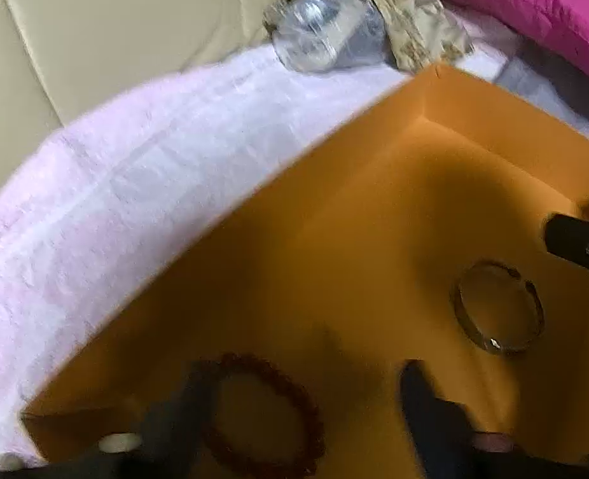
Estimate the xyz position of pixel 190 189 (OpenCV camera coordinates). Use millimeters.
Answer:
(-73, -35, 267)

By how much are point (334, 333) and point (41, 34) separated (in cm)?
32.5

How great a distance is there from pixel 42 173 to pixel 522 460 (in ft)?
1.070

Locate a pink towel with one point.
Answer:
(98, 187)

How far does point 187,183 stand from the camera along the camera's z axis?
271 mm

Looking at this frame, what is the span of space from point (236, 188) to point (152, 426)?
0.684 ft

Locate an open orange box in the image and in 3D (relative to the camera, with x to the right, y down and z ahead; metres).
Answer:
[353,162], at (0.038, -0.051, 0.251)

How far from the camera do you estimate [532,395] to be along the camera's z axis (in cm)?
17.0

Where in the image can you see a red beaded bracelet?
[303,408]

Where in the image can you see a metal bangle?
(496, 305)

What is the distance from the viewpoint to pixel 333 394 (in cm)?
17.2

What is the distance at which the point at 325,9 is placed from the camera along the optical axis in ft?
1.270

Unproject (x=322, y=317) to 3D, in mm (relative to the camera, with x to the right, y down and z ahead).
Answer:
(15, 40, 199)

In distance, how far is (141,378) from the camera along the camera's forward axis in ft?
0.551

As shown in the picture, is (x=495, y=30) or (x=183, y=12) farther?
(x=495, y=30)

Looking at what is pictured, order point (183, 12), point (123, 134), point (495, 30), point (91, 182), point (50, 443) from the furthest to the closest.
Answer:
point (495, 30), point (183, 12), point (123, 134), point (91, 182), point (50, 443)

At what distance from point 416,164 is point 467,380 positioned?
0.168 metres

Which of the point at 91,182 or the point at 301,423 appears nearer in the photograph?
the point at 301,423

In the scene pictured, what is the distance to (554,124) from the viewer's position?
0.818ft

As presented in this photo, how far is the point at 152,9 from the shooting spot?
317mm

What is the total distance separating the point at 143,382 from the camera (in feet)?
0.558
